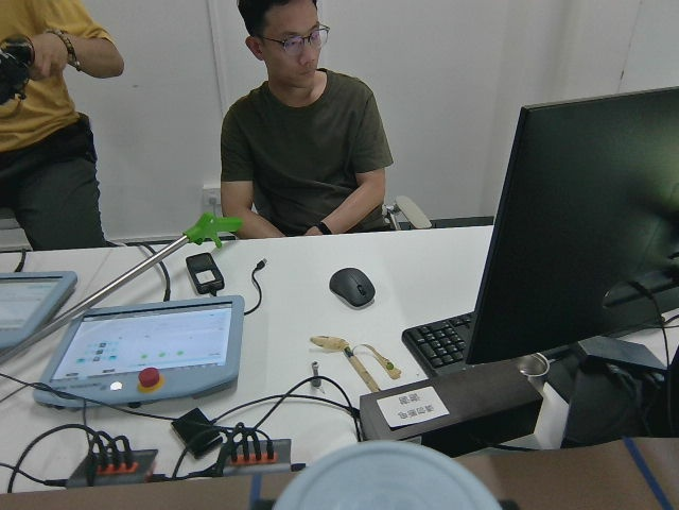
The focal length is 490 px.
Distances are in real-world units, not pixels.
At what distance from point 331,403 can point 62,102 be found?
120.0 cm

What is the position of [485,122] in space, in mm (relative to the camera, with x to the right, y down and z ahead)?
(689, -623, 2339)

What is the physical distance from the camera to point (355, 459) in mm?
221

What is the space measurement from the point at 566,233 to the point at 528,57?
1.639m

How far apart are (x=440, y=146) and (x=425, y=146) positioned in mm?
73

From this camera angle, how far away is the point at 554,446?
2.141 feet

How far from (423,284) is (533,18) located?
1381mm

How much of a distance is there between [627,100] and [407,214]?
1086 millimetres

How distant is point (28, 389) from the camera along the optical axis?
2.477ft

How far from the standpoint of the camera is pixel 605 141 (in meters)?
0.462

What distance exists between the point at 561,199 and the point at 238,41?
6.189 feet

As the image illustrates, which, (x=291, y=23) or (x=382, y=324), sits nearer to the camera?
(x=382, y=324)

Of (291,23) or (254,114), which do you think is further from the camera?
(254,114)

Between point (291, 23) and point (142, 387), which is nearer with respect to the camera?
point (142, 387)

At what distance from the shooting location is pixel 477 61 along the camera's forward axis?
7.217ft

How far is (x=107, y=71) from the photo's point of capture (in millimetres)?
1302

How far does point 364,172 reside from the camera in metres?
1.391

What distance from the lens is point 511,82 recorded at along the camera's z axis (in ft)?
7.246

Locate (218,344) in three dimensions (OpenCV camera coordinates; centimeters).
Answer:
(-19.8, 14.7, 79.3)

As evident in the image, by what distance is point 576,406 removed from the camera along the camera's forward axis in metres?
0.657

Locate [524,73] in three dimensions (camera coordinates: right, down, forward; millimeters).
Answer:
(722, -705, 1926)

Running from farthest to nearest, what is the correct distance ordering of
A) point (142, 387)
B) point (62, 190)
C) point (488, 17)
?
point (488, 17), point (62, 190), point (142, 387)

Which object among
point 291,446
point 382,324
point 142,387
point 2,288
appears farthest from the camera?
point 2,288
